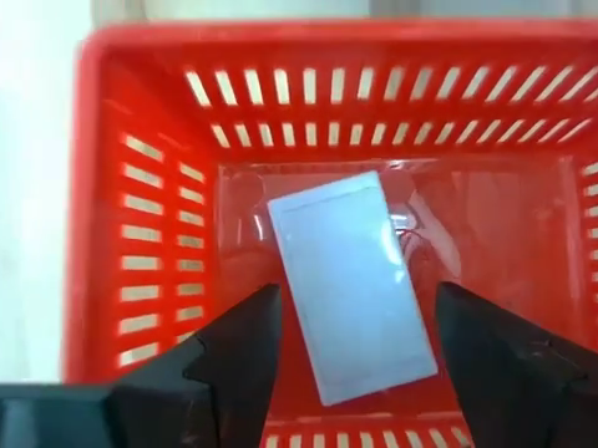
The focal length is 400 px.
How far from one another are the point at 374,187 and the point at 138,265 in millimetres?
64

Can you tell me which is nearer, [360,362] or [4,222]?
[360,362]

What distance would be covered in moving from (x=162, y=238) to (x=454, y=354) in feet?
0.252

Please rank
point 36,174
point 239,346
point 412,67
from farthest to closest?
point 36,174 > point 412,67 > point 239,346

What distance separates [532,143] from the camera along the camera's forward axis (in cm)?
12.5

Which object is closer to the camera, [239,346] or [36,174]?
[239,346]

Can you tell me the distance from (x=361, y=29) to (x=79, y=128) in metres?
0.060

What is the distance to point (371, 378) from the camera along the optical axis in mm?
107

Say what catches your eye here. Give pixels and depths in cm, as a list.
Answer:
- white block [353,293]: 10.9 cm

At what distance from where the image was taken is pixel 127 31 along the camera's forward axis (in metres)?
0.083

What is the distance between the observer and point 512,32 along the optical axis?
0.082m

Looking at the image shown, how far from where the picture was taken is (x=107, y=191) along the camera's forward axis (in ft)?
0.283

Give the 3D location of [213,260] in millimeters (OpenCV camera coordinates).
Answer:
(-27, 12, 130)

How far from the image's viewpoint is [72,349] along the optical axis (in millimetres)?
78

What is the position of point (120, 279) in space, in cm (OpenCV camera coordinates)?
(-3.8, 1.2, 8.9)

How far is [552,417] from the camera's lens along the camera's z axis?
0.190 ft

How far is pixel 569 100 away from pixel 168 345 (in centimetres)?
12.4

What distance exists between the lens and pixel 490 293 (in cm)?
12.5
